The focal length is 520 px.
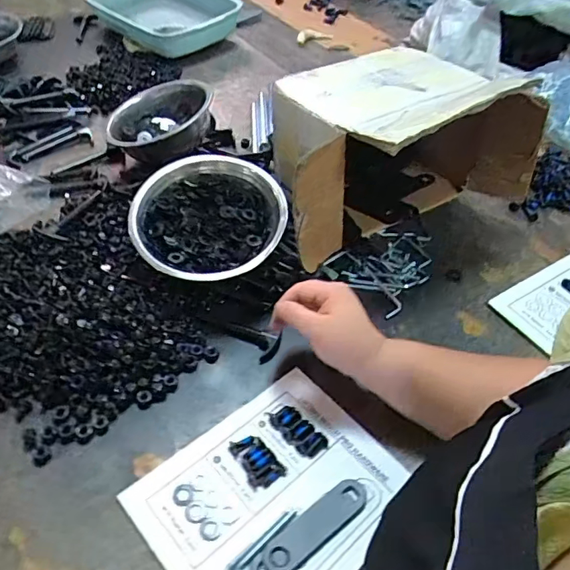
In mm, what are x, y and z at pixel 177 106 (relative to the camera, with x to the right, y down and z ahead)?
(-179, -299, 869)

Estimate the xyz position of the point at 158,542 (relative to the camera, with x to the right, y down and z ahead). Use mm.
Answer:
(-112, 227, 459)

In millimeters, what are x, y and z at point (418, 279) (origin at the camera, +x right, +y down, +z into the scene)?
(178, -7, 695)

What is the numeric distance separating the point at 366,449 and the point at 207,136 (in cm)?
59.8

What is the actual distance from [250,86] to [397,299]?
0.63m

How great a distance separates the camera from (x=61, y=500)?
0.49 meters

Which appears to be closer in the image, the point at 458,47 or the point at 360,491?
the point at 360,491

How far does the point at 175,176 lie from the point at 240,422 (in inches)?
12.91

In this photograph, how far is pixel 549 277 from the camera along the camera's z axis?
704mm

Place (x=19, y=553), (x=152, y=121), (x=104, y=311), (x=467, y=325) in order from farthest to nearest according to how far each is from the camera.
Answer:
(x=152, y=121), (x=467, y=325), (x=104, y=311), (x=19, y=553)

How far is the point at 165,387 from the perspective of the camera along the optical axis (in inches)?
22.23

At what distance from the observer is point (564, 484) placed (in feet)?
0.86

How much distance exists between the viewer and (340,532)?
0.47m

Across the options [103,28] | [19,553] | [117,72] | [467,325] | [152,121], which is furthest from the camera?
[103,28]

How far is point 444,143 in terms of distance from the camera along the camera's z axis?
78.3 cm

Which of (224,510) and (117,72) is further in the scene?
(117,72)

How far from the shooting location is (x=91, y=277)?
655 millimetres

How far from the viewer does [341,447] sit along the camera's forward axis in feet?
1.72

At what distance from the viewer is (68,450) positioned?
0.52 metres

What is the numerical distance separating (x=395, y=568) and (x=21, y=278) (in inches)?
20.64

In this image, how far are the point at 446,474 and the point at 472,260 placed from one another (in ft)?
1.41

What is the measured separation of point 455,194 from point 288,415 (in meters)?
0.45

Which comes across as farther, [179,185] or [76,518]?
[179,185]
